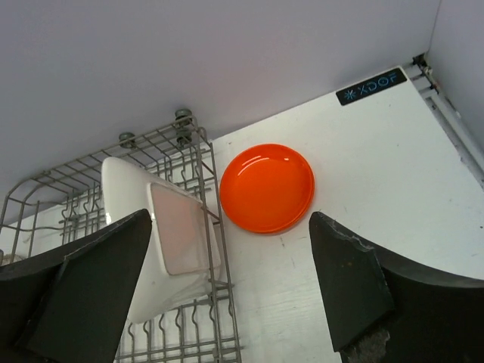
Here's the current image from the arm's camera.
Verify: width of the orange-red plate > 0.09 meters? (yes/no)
Yes
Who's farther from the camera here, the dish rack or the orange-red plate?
dish rack
